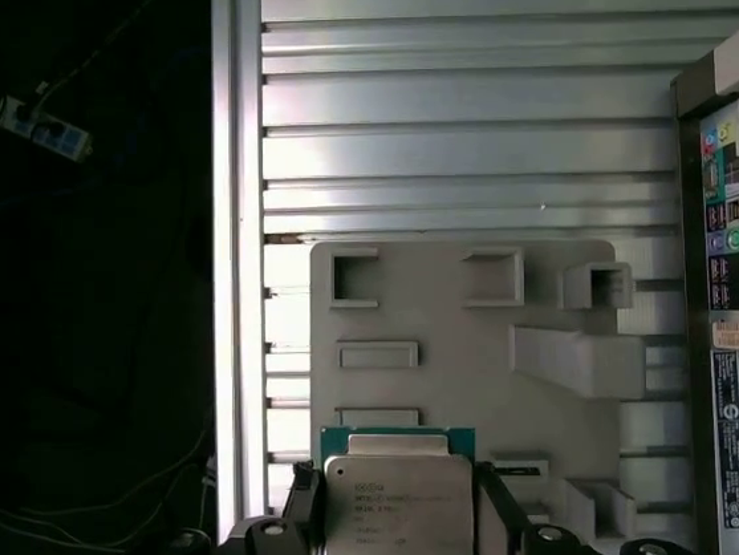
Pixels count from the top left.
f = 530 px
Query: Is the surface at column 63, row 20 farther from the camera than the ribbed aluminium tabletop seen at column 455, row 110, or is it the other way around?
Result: The surface at column 63, row 20
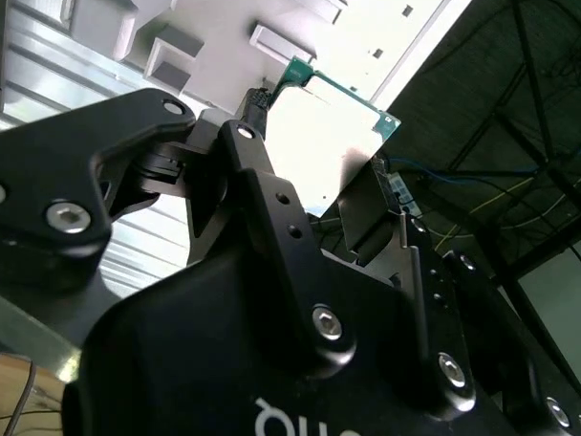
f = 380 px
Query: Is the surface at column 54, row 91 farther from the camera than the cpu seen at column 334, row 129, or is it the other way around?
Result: The surface at column 54, row 91
